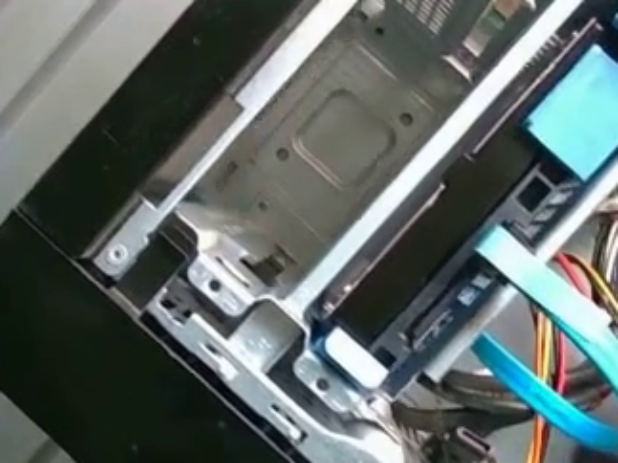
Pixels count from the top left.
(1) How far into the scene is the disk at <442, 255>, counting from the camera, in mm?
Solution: about 189 millimetres
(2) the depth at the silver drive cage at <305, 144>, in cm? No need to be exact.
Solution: about 34 centimetres
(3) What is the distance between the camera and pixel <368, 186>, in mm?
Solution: about 340 millimetres
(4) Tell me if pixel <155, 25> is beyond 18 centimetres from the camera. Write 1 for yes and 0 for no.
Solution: 1
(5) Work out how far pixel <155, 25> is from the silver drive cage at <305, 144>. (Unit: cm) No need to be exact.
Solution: about 9 centimetres
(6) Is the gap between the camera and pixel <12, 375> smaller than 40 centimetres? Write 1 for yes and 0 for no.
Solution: 1
